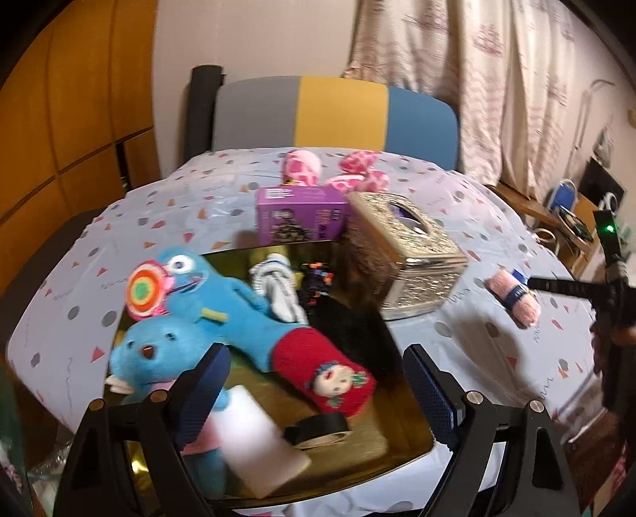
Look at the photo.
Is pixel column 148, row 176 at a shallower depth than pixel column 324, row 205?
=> no
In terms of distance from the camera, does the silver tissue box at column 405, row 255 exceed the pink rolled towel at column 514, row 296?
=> no
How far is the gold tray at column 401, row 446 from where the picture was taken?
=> ~17.7 cm
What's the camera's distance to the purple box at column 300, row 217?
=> ~30.5 cm
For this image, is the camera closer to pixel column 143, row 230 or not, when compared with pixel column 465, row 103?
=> yes
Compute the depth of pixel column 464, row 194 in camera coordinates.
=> ~59.3 cm
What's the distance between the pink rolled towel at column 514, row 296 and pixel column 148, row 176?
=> ~158.2 cm
